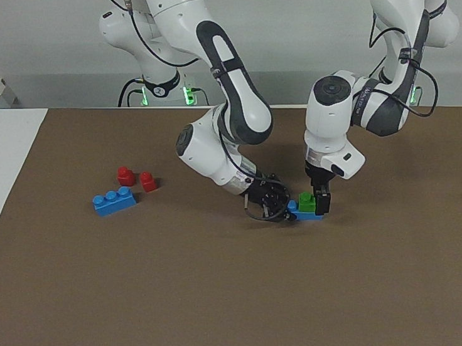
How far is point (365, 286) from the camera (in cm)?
90.3
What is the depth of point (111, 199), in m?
0.979
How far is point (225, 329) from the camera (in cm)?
84.1
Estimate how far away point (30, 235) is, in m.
0.960
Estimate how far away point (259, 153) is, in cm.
113.2
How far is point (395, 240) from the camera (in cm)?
97.5
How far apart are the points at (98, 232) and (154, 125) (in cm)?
37.9
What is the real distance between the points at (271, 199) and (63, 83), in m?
1.540
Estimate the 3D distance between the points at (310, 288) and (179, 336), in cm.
30.8
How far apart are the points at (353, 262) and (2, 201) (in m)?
0.928
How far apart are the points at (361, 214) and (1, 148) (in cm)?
104.7
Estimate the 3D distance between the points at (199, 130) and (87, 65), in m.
1.357
